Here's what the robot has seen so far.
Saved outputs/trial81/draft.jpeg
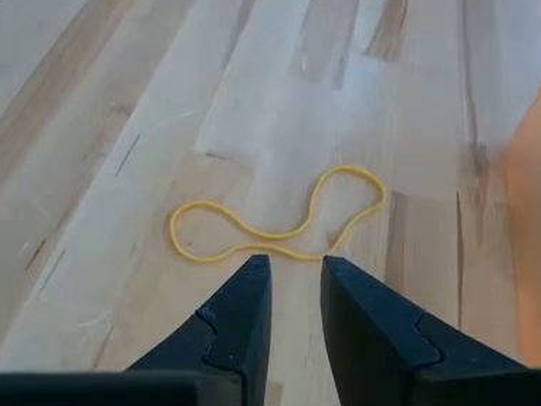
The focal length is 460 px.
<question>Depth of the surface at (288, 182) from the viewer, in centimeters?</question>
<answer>28.9 cm.</answer>
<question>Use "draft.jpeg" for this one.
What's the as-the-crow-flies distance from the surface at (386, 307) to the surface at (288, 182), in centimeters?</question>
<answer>21.3 cm.</answer>
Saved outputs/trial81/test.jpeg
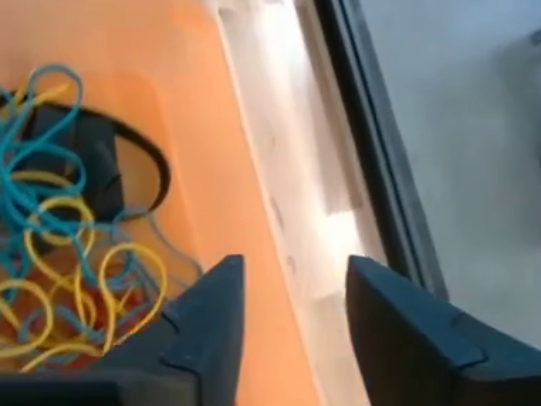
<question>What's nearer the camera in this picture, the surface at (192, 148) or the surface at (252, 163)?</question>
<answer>The surface at (252, 163).</answer>
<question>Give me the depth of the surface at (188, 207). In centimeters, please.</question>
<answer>28.0 cm.</answer>
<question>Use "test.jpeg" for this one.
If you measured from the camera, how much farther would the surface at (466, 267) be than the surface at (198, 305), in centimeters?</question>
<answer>177.3 cm.</answer>
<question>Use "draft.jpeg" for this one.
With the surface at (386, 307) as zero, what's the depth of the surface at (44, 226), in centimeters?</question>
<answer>16.8 cm.</answer>
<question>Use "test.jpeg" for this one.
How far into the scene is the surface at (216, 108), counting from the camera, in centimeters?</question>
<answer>25.8 cm.</answer>
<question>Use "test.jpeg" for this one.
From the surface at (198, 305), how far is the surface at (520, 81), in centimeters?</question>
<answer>278.0 cm.</answer>
